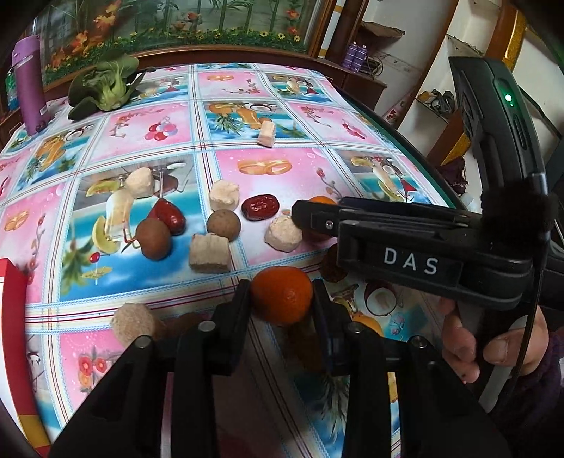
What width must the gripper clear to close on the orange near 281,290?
~1.2 inches
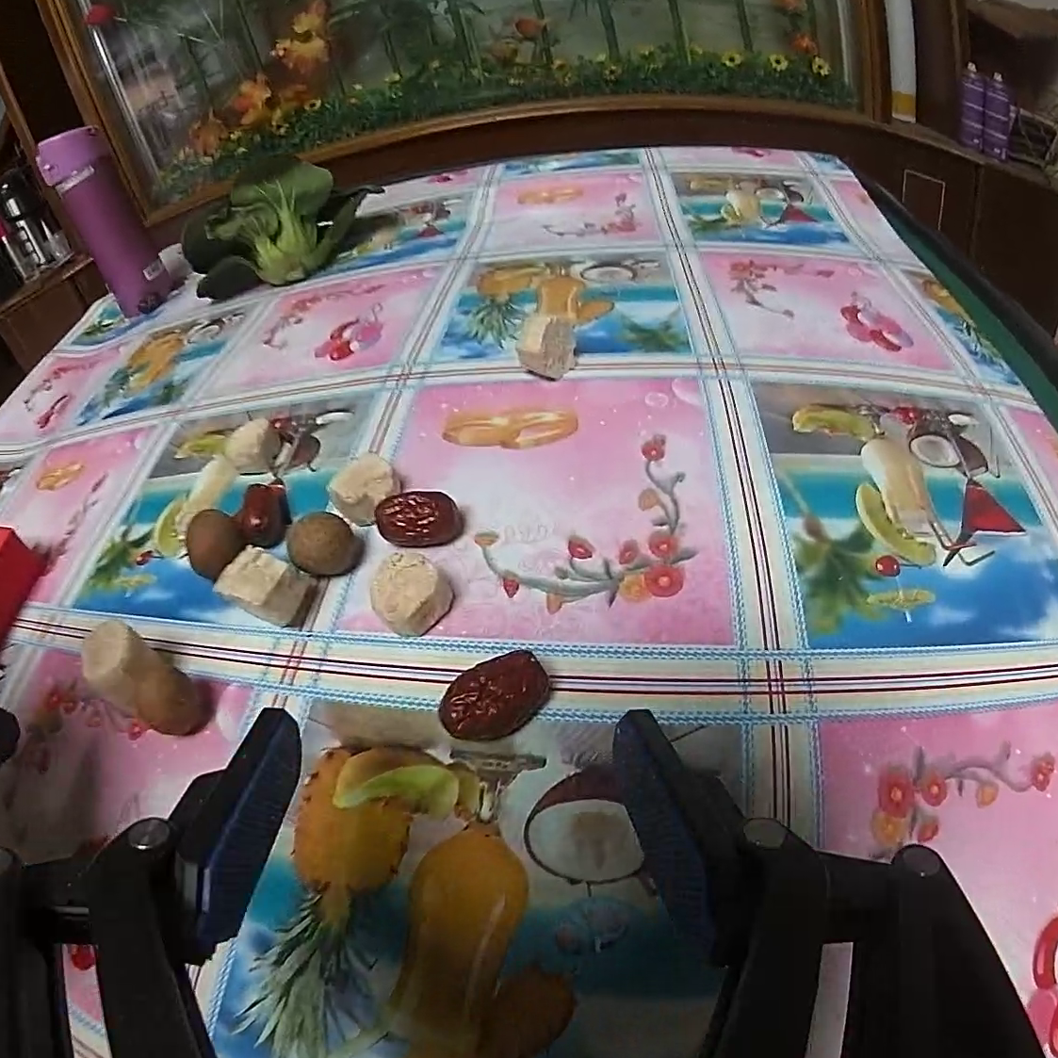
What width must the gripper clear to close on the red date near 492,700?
~0.7 inches
